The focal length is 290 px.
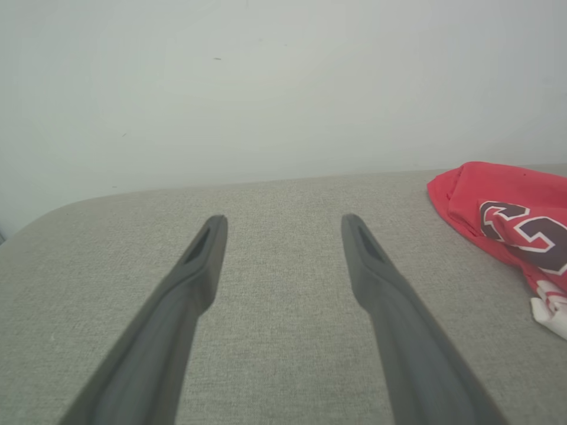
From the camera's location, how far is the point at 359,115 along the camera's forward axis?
534mm

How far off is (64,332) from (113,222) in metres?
0.17

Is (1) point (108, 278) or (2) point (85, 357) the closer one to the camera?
(2) point (85, 357)

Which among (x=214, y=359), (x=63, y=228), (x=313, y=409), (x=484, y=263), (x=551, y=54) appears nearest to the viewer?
(x=313, y=409)

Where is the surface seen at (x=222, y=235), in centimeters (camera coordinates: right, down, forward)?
(-2.0, 0.8, 9.7)

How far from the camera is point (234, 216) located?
0.35 m

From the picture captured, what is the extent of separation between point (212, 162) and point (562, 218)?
0.54 m

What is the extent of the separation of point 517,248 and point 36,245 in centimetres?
49.2

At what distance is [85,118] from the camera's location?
0.55 meters

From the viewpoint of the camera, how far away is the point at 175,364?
0.07 meters

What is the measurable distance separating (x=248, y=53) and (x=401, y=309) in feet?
1.69

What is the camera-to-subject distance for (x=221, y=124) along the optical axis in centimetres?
54.7

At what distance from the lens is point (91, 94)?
0.52 meters

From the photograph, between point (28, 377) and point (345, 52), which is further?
point (345, 52)

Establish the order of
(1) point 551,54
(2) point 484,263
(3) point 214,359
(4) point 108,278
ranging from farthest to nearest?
(1) point 551,54, (4) point 108,278, (2) point 484,263, (3) point 214,359

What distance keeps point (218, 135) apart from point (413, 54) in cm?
38.0

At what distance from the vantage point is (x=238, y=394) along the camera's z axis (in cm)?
17.8

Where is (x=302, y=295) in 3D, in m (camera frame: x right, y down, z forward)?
(0.015, 0.067, 0.234)

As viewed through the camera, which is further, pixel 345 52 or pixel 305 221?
pixel 345 52

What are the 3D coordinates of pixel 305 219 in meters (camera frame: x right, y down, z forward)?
(0.024, 0.007, 0.325)

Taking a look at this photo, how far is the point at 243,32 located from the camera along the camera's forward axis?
46.6 centimetres

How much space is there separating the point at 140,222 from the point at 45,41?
0.40m

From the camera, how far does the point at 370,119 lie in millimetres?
538
